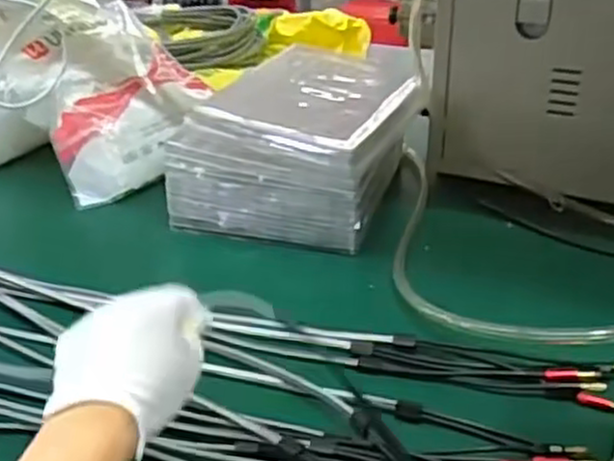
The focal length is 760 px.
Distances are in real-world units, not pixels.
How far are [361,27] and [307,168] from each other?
28.99 inches

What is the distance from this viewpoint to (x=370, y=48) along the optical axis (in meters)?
1.428

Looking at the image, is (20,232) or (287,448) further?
(20,232)

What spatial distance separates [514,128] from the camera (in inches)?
34.30

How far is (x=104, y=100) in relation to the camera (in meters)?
0.931

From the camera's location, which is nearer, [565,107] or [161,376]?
[161,376]

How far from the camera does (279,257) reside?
33.66 inches

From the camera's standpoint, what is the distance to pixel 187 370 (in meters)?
0.449

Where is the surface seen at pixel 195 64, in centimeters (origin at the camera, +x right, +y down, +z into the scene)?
(-18.7, -27.8, 125.7)

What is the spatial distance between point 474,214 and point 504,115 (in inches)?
4.67

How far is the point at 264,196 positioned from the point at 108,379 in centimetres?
41.9

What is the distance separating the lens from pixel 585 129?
2.729ft

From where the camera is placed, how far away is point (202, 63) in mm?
1261

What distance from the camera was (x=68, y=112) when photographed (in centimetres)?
91.5

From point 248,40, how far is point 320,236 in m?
0.635

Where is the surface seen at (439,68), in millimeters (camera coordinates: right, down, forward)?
(155, -190, 887)

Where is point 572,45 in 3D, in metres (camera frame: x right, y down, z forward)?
(0.283, -0.197, 0.811)

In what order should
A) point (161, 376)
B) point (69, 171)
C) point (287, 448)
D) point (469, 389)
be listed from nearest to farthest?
point (161, 376), point (287, 448), point (469, 389), point (69, 171)

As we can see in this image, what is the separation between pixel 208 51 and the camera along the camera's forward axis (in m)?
1.264

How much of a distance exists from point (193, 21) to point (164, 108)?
0.506 metres

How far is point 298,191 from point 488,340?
24.5 cm

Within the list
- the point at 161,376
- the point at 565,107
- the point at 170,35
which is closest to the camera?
the point at 161,376

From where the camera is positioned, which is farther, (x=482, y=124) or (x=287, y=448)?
(x=482, y=124)
